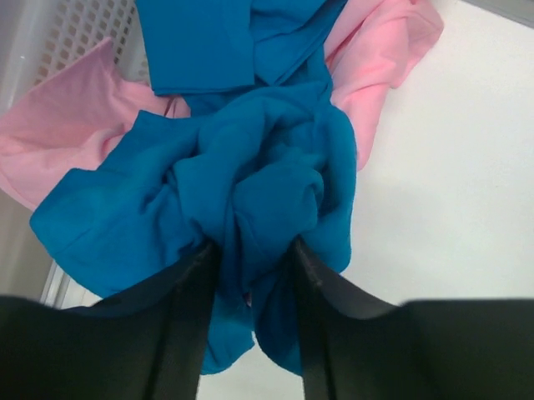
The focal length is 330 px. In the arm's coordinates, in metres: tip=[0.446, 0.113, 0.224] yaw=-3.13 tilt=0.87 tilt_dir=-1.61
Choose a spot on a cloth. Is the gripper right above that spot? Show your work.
Cloth: pixel (73, 118)
Going straight down, the gripper lands at: (253, 239)
Offset right in the image ≈ -0.141 m
Offset up in the image ≈ 0.081 m
Image right, in the arm's axes = (cos(yaw), sin(yaw)) = (cos(-3.13), sin(-3.13)) = (-1.000, -0.012)
Image up, in the arm's axes = (-sin(yaw), cos(yaw)) = (0.012, -1.000)
Move = offset right · image right + offset up · image up = -0.141 · (-1.000, -0.012) + 0.081 · (0.012, -1.000) = (0.142, -0.079) m
Target = tip + move = (0.446, 0.113) + (0.142, -0.079) = (0.588, 0.034) m
Length of the move = √(0.142² + (-0.079)²) = 0.162 m
Lined up (within 0.02 m)? 0.162 ≥ 0.02, so no
